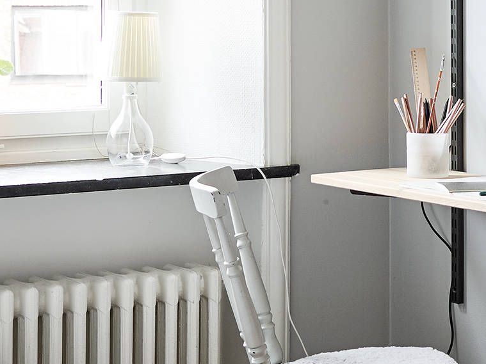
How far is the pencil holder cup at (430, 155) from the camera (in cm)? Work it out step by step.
Endpoints: (428, 133), (428, 178)
True span ≈ 10.1 cm
Apparent span = 178 − 133 = 45 px
Focal length ≈ 1310 px
Distance = focal length × true span / apparent span = 1310 × 10.1 / 45 = 294.0 cm
